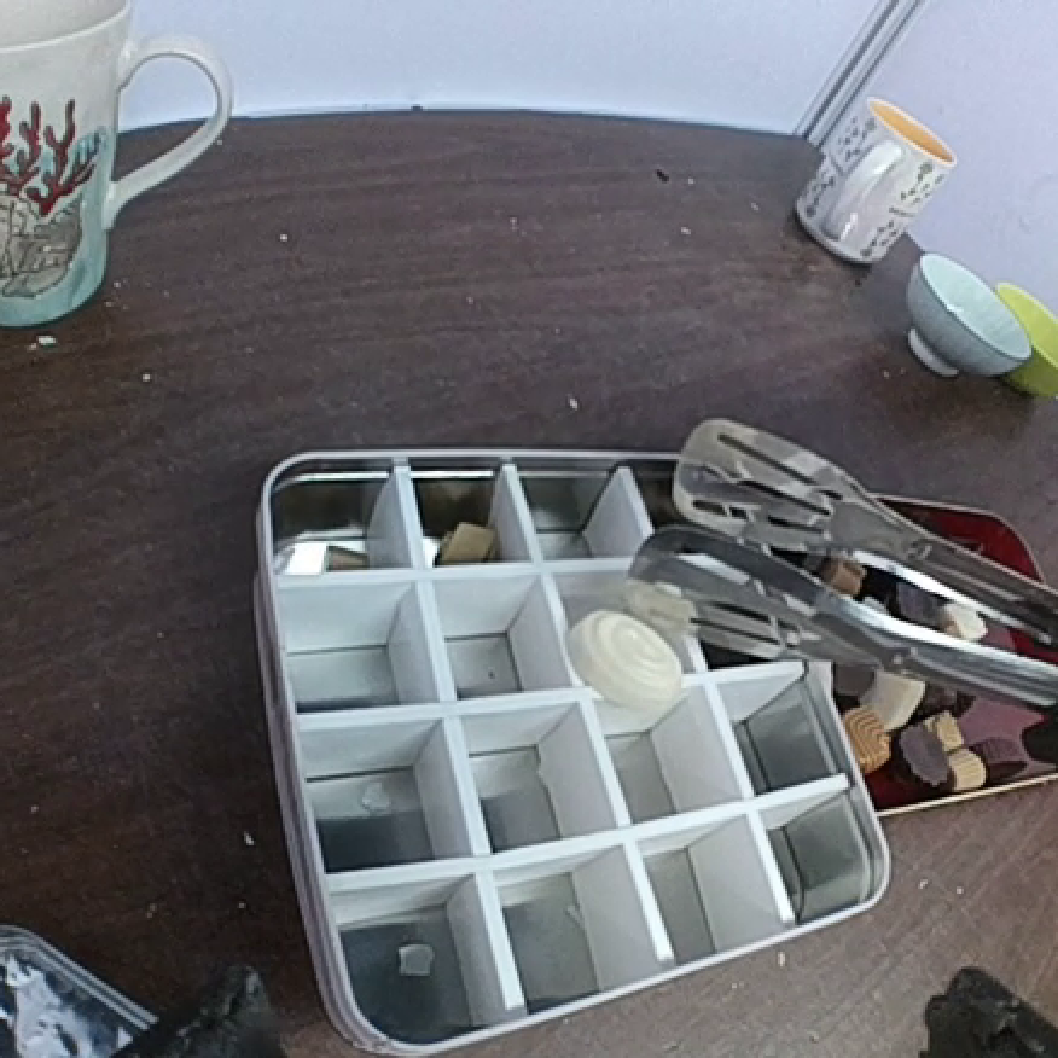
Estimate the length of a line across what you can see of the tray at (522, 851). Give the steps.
Physical size: about 18.7 cm
Opposite edges: (487, 452), (622, 994)
Size in the image = sqrt((622 - 487)^2 + (994 - 452)^2) = 559 px
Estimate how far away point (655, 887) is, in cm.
27.8
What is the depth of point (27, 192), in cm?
23.3
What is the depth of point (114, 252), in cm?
32.9
